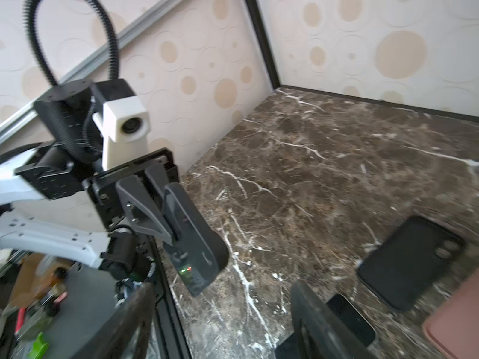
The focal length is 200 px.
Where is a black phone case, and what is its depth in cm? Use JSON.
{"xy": [404, 266], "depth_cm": 31.9}
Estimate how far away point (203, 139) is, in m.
0.833
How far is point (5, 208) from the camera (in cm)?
38.4
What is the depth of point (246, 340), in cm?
36.1
